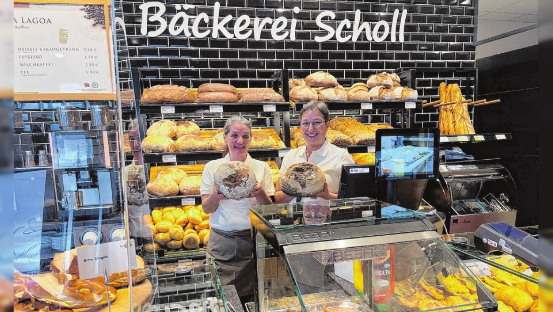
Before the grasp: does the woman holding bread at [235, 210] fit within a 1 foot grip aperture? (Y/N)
N
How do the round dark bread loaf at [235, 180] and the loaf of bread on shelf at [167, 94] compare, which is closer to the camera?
the round dark bread loaf
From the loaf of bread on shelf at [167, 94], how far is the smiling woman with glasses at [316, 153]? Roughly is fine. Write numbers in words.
four feet
